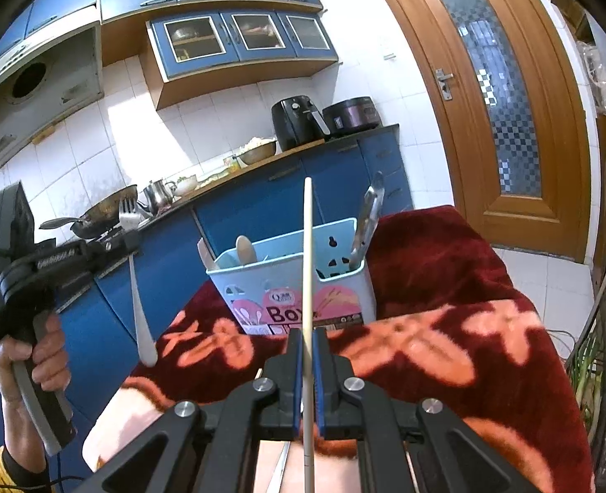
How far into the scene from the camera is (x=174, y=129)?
1.091 m

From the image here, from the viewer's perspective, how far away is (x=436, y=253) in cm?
33.5

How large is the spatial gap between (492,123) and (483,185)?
0.358 m

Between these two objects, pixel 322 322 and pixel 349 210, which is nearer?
pixel 322 322

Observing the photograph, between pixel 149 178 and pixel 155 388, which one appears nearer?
pixel 155 388

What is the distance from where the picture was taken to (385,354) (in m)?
0.221

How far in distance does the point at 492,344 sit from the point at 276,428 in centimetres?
21.7

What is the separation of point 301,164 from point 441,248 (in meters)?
0.744

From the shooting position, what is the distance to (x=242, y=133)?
1.323 m

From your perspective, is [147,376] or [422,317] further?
[147,376]

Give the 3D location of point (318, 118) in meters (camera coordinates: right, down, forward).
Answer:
(0.074, -0.634, 1.141)

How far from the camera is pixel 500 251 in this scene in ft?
3.738

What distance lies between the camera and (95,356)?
541mm

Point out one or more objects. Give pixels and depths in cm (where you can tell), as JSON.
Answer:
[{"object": "fork", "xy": [142, 332]}, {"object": "red blanket", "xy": [449, 335], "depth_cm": 20.6}, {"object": "wooden spoon", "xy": [245, 250], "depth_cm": 27.5}, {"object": "chopstick", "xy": [309, 273], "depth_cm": 13.3}]

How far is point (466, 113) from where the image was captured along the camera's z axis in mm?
988

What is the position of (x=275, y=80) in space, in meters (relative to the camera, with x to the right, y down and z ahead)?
(-0.178, -1.088, 1.404)

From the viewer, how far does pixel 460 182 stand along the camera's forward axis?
1.217 meters

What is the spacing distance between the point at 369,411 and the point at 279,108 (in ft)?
4.426
